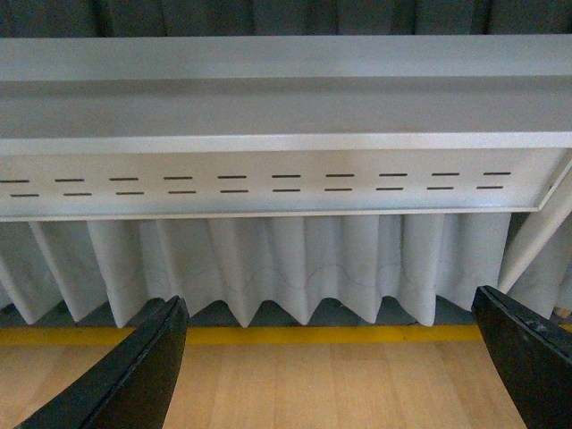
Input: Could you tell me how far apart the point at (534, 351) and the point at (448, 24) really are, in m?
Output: 0.587 m
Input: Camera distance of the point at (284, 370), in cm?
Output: 72.1 cm
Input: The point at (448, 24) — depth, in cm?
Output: 53.0 cm
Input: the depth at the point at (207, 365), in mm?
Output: 738 mm
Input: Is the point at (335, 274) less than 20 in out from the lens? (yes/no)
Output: no
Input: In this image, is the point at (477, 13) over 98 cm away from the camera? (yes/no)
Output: no
